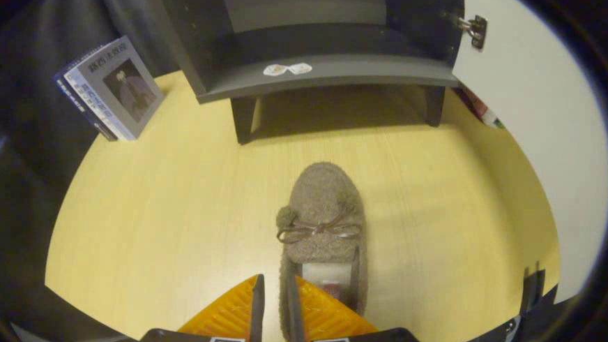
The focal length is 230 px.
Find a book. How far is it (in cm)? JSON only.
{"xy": [109, 79], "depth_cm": 30.5}
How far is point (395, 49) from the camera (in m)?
0.265
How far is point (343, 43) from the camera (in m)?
0.284
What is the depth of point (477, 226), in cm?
24.5
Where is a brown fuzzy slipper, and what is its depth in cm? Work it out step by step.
Pixel: (320, 222)
Edges: (283, 252), (365, 249)
Apparent span = sqrt((365 - 283)^2 + (252 - 249)^2) = 82 px
Actual span: about 7.5 cm
Distance = focal length * actual span / apparent span = 230 * 7.5 / 82 = 21.0 cm
